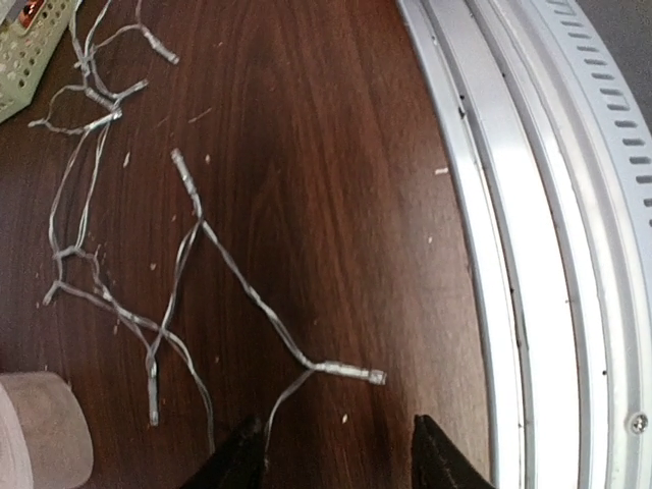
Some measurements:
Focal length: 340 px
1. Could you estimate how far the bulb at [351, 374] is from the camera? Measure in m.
0.138 meters.
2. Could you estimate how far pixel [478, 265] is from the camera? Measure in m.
0.138 meters.
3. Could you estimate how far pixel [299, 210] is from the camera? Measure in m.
0.156 meters.
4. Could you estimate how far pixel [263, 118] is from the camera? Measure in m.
0.170 meters.
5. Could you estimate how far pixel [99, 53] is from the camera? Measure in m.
0.221 meters.
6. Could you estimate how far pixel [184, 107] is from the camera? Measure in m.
0.182 meters.
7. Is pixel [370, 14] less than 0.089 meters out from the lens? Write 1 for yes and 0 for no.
0
